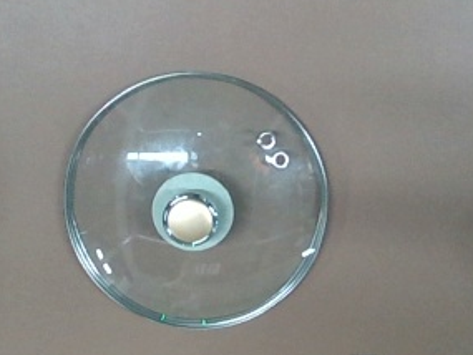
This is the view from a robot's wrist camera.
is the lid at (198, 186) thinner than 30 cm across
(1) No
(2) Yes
2
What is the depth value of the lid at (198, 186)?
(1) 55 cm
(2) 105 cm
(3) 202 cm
1
